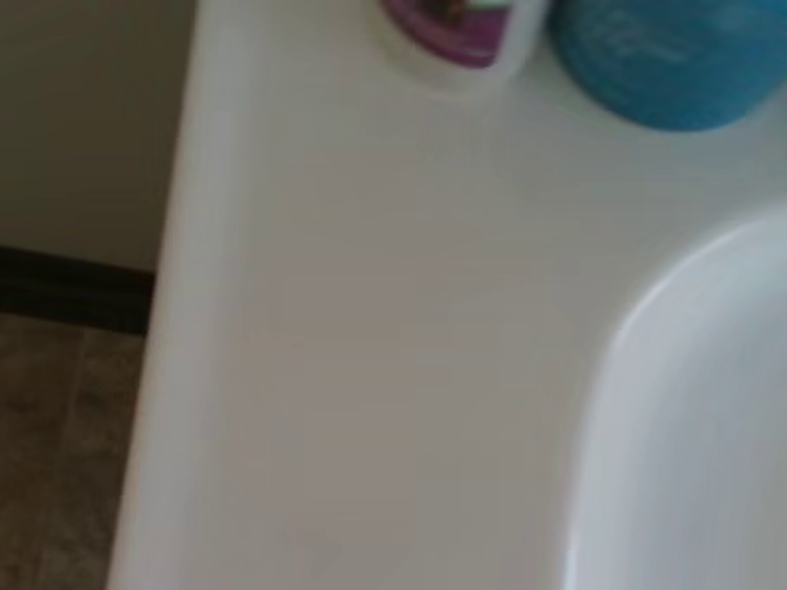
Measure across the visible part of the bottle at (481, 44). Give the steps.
Physical size ≈ 3.4 cm
Opposite edges: (391, 44), (534, 44)
Apparent size = 534 - 391 = 143 px
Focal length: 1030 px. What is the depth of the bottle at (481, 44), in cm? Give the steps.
Distance = focal length × physical size / apparent size = 1030 × 3.4 / 143 = 24.5 cm
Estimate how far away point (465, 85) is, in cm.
24.9
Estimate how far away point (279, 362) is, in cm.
24.1
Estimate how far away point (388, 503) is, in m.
0.238
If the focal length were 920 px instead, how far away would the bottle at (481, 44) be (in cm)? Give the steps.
Distance = focal length × physical size / apparent size = 920 × 3.4 / 143 = 21.9 cm
